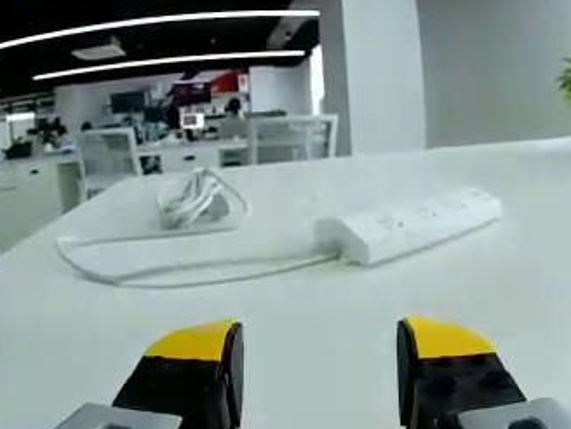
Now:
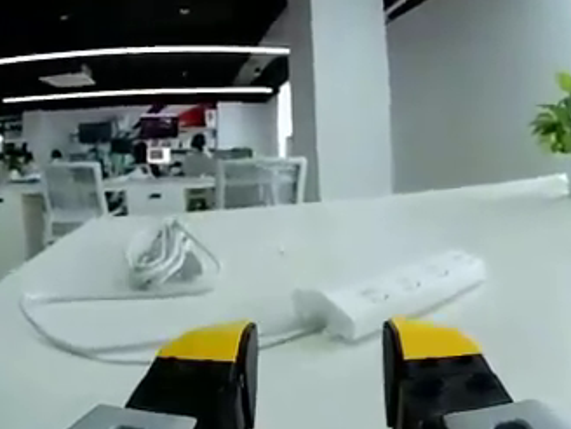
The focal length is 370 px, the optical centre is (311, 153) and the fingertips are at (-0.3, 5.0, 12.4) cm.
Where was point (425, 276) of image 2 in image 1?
[442, 208]
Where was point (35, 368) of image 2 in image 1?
[65, 299]
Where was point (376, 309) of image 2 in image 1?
[391, 236]
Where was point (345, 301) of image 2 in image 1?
[362, 228]
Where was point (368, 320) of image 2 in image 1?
[383, 244]
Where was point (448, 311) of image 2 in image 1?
[463, 243]
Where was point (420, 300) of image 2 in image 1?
[436, 231]
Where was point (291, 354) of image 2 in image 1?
[308, 278]
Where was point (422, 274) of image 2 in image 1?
[439, 207]
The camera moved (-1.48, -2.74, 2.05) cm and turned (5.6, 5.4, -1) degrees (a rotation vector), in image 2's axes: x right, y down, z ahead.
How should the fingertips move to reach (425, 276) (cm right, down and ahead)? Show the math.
Same point in image 1: (442, 208)
Lens distortion: too large to triangulate
Estimated depth ≈ 33.6 cm
Right of the camera ≈ 11.1 cm
Down from the camera ≈ 12.0 cm
Offset = (right, down, depth) - fingertips = (11.1, 12.0, 33.6) - (-0.3, 5.0, 12.4) = (11.4, 7.0, 21.2) cm
Between the fingers? no
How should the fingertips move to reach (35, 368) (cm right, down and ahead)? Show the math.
Same point in image 1: (65, 299)
Lens distortion: too large to triangulate
Estimated depth ≈ 18.7 cm
Right of the camera ≈ -21.3 cm
Down from the camera ≈ 16.6 cm
Offset = (right, down, depth) - fingertips = (-21.3, 16.6, 18.7) - (-0.3, 5.0, 12.4) = (-21.0, 11.6, 6.3) cm
Between the fingers? no
